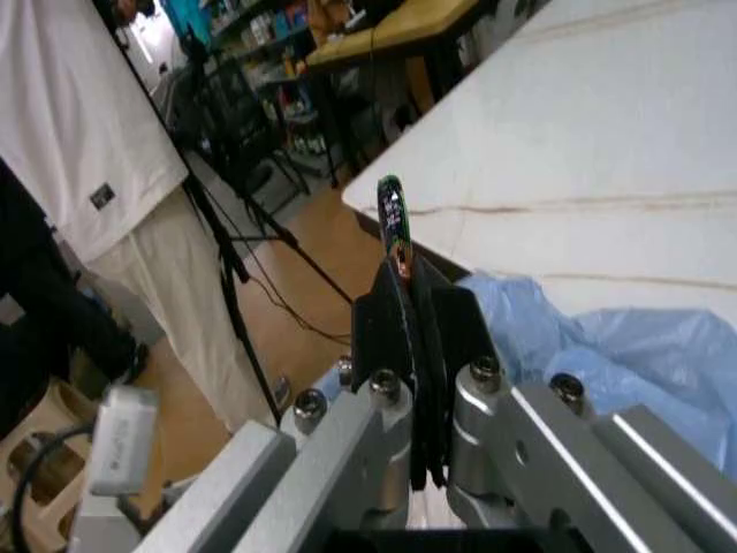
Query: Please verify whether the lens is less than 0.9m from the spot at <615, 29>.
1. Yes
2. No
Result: 1
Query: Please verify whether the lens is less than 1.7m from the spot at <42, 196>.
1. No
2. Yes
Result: 2
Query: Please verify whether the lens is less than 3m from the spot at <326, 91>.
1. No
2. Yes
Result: 2
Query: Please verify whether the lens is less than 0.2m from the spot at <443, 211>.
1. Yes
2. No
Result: 2
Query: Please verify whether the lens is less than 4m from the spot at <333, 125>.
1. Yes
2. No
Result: 1
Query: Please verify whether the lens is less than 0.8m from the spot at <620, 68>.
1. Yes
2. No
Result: 1
